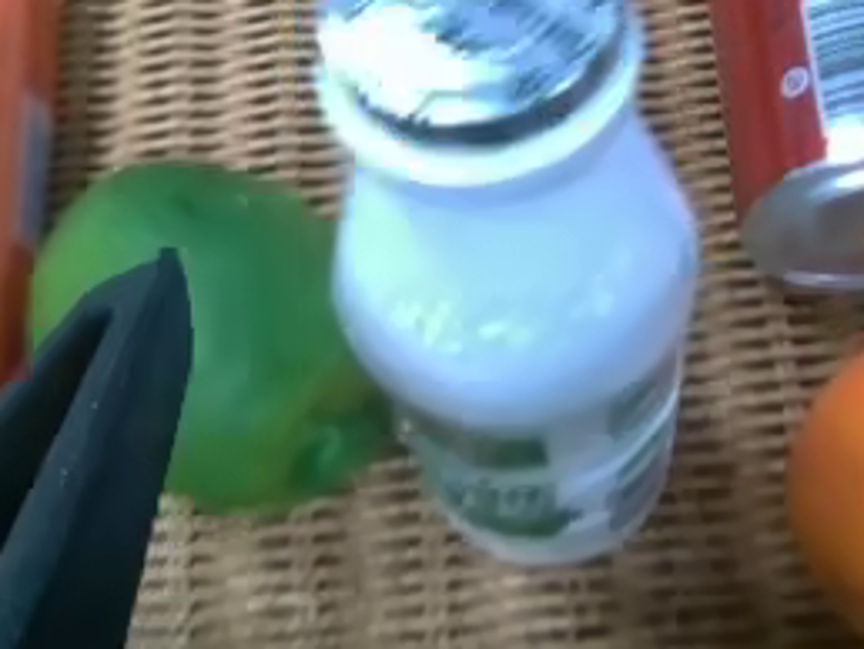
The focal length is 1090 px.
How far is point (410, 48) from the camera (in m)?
0.114
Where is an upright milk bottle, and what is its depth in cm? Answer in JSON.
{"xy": [514, 289], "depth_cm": 13.2}
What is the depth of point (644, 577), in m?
0.236
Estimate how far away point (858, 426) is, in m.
0.191
